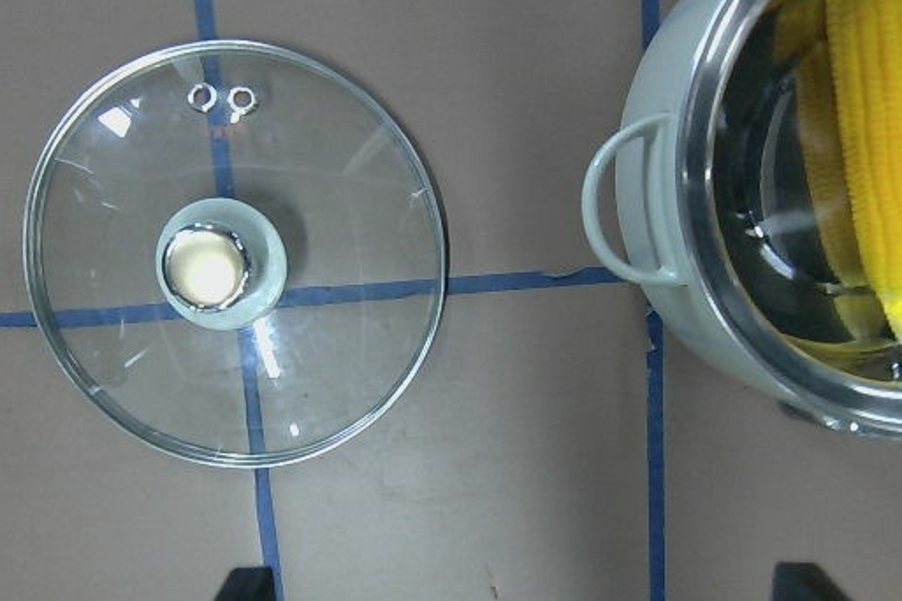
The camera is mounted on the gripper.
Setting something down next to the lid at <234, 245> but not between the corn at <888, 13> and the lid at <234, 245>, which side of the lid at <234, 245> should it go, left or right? left
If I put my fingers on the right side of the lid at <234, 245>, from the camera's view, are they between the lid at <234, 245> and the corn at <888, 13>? yes
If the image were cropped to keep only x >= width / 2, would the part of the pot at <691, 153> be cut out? no
